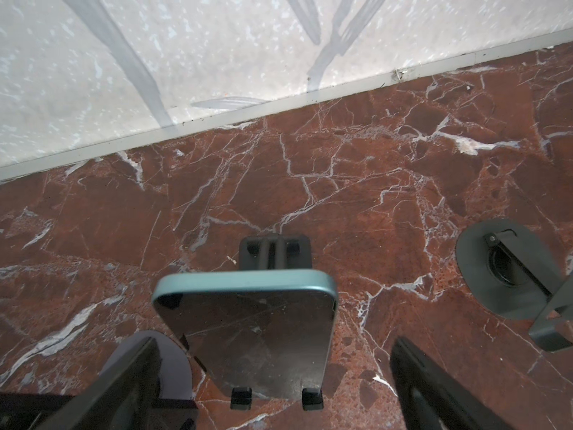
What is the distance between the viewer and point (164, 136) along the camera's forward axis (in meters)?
0.301

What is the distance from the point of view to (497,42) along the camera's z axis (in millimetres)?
346

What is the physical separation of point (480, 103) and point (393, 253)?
0.208 m

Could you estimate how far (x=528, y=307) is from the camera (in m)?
0.217

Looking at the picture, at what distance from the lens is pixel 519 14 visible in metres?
0.320

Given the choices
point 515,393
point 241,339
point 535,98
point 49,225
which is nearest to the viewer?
point 241,339

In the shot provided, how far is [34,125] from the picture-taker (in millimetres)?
276

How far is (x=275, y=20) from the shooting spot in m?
0.249

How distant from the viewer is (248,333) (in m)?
0.106

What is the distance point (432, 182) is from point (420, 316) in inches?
5.05

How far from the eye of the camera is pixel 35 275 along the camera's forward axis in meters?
0.240

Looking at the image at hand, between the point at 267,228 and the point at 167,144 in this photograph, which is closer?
the point at 267,228

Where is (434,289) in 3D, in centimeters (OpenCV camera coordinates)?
(13.3, 6.3, 22.5)

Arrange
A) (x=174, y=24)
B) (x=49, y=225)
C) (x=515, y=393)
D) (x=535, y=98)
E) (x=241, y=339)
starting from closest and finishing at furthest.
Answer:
(x=241, y=339)
(x=515, y=393)
(x=174, y=24)
(x=49, y=225)
(x=535, y=98)

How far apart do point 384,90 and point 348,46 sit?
6.7 centimetres

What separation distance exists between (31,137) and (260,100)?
291 mm

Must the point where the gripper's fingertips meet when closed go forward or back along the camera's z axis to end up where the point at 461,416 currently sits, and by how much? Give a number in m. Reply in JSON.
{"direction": "back", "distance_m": 0.032}

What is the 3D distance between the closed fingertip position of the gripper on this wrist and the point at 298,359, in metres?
0.040

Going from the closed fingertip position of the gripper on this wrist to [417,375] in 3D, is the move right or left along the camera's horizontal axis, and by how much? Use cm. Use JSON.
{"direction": "right", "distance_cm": 4.7}

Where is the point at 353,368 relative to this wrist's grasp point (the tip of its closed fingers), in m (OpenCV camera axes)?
(0.061, 0.070, 0.111)

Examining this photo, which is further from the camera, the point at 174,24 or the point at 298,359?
the point at 174,24

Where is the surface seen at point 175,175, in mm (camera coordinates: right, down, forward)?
(-130, -43, 275)

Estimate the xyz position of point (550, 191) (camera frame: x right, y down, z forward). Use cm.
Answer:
(26.3, -2.2, 25.3)

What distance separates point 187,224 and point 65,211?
0.484 feet

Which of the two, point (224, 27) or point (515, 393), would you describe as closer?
point (515, 393)

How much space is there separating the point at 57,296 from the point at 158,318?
0.111m

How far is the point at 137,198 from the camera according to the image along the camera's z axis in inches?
10.49
